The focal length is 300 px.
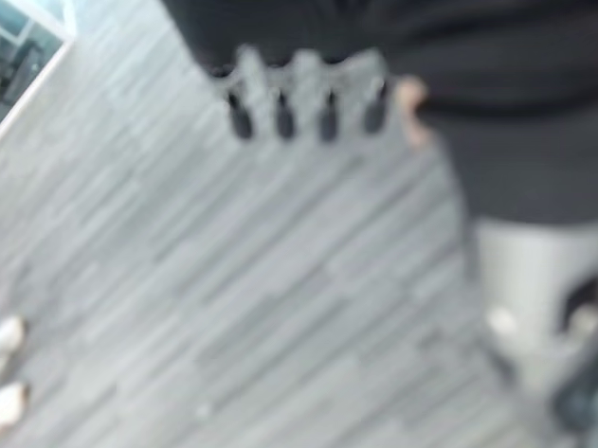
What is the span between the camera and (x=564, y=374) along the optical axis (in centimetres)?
29.5

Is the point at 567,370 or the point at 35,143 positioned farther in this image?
the point at 35,143

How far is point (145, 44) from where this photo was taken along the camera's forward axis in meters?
1.050

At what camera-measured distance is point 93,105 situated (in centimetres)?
104.8

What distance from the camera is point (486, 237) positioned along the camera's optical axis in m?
0.088

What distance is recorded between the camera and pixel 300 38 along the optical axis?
8.4 cm

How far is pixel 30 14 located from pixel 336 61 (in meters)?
1.838

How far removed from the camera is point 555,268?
0.083 metres

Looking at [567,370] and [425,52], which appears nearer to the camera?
[425,52]

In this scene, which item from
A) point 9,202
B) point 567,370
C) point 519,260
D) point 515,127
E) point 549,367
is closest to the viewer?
point 515,127

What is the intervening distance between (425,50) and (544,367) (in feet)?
0.414

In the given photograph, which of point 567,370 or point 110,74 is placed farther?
point 110,74

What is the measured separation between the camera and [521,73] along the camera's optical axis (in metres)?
0.057

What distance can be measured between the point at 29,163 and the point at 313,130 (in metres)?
1.107

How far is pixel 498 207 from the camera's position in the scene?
79 millimetres

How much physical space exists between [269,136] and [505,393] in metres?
0.584

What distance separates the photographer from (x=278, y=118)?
143mm

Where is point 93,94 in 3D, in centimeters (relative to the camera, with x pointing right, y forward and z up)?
(-71.6, 107.7, 45.2)

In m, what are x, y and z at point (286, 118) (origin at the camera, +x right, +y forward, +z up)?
(-0.006, 0.143, 0.050)

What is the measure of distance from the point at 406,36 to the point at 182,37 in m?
0.061

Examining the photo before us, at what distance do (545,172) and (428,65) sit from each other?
3.6cm

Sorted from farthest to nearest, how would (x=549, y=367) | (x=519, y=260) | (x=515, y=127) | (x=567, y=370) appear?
1. (x=567, y=370)
2. (x=549, y=367)
3. (x=519, y=260)
4. (x=515, y=127)

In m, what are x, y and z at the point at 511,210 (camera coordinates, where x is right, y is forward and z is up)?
(0.056, 0.077, 0.003)
